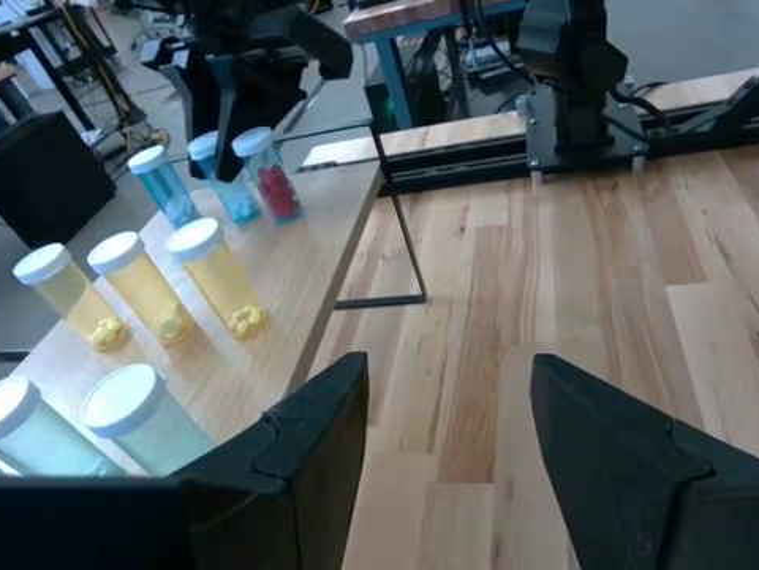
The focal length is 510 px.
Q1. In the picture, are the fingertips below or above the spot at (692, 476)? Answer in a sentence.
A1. The fingertips appear above the spot at (692, 476) in the picture.

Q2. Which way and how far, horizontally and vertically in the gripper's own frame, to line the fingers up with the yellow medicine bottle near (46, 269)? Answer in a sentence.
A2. In the end effector's frame, pointing the fingers straight at the yellow medicine bottle near (46, 269) calls for a shift of 203 mm to the left and 26 mm down.

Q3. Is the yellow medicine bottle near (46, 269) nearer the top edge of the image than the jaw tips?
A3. Yes.

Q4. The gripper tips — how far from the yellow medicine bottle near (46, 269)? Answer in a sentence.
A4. The yellow medicine bottle near (46, 269) sits 258 mm from the gripper's fingertips.

